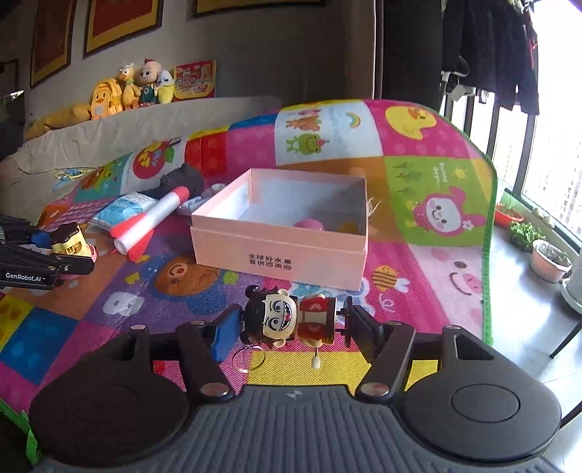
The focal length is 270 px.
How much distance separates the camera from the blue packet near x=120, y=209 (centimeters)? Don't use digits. thirty-seven centimetres
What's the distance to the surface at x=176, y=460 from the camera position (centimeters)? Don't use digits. three centimetres
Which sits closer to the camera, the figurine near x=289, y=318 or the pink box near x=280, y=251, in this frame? the figurine
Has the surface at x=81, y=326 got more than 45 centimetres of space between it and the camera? no
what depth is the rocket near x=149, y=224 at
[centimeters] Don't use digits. thirty-six centimetres
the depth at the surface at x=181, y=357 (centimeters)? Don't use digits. seven centimetres
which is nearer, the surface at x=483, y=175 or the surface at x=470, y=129 the surface at x=483, y=175
